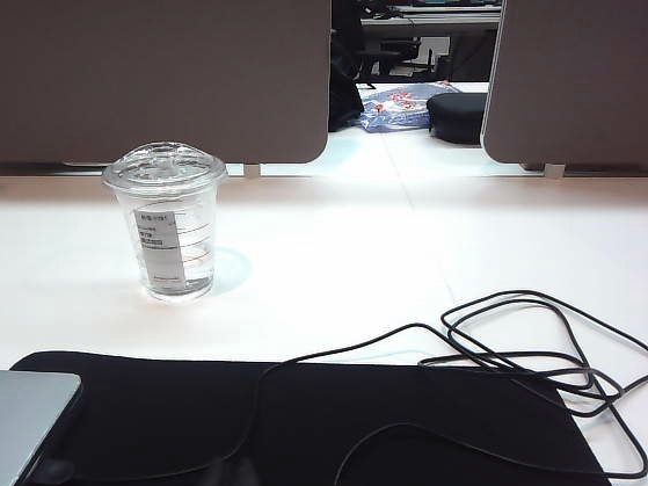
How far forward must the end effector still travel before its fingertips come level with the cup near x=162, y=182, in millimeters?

310 mm

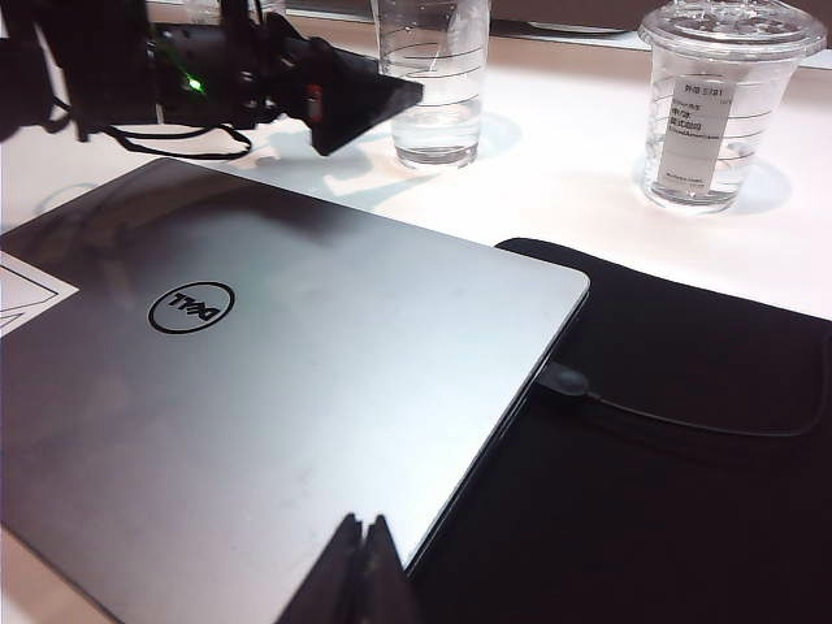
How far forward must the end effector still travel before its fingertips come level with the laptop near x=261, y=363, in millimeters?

144 mm

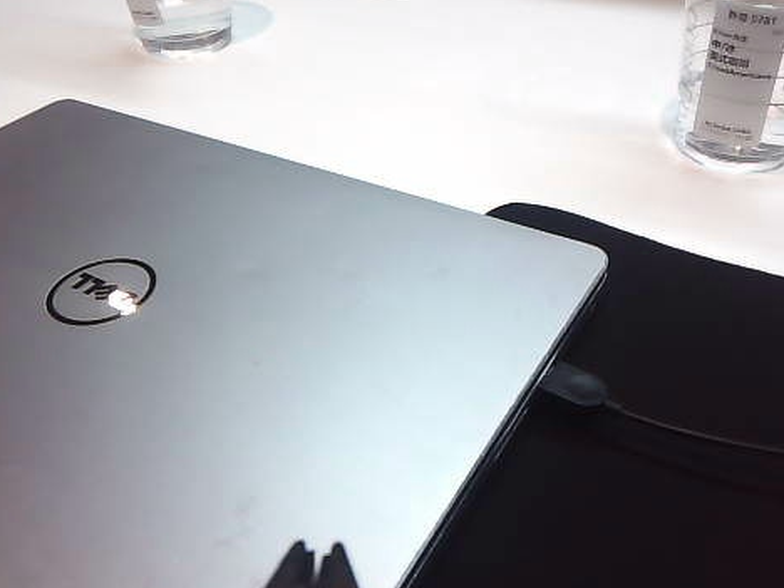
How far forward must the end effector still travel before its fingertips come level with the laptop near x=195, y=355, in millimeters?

147 mm

